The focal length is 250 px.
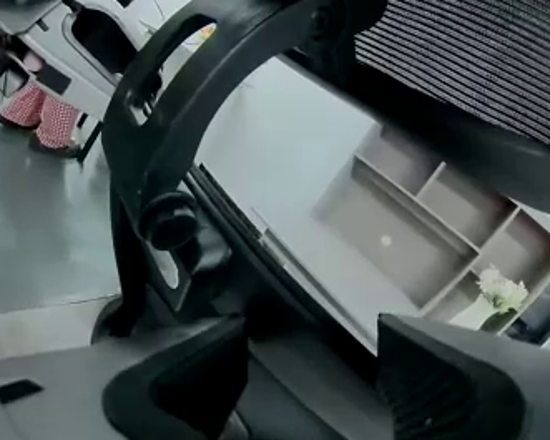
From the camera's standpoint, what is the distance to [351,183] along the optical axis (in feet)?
3.49

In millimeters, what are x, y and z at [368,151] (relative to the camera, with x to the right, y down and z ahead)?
(393, -288, 991)

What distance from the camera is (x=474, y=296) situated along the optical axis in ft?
2.24

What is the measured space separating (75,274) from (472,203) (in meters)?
1.40

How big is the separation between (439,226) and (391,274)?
28.6 centimetres

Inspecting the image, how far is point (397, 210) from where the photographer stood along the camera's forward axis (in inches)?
37.81

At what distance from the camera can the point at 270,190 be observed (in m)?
1.27

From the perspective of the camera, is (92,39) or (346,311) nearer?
(92,39)

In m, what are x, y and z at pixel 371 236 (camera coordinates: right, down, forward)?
(0.416, 0.077, 1.041)

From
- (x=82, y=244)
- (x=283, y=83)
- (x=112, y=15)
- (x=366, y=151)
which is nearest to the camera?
(x=112, y=15)

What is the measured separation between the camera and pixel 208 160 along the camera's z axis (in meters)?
1.50

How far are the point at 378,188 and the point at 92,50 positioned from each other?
102.8 cm

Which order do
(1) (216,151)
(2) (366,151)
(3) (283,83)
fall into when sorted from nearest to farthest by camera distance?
(2) (366,151) < (3) (283,83) < (1) (216,151)

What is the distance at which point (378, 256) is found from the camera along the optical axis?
1027 mm

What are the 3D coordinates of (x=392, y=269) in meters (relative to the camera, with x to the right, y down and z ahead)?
(0.493, 0.219, 0.987)

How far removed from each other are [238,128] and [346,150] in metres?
0.67

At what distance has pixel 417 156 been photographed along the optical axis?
874mm

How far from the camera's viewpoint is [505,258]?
2.258 feet

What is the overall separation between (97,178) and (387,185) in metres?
1.38

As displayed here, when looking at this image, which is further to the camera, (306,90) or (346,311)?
(306,90)

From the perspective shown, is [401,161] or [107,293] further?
[401,161]

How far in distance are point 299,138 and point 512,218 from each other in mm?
940

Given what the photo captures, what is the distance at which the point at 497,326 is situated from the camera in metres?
0.68
